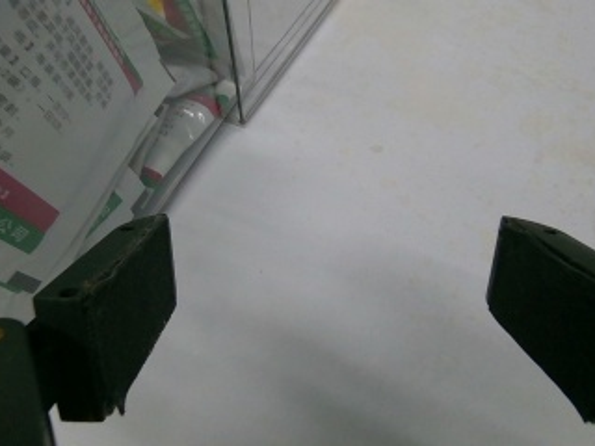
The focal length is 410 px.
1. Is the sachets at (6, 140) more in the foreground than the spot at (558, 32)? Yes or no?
yes
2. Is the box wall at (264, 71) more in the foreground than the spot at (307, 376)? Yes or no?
no
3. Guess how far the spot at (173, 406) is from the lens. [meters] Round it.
0.13 meters
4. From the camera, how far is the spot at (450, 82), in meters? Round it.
0.22 meters
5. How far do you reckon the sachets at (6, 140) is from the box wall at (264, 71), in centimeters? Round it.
13 centimeters
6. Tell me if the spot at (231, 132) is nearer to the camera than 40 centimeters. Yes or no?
yes
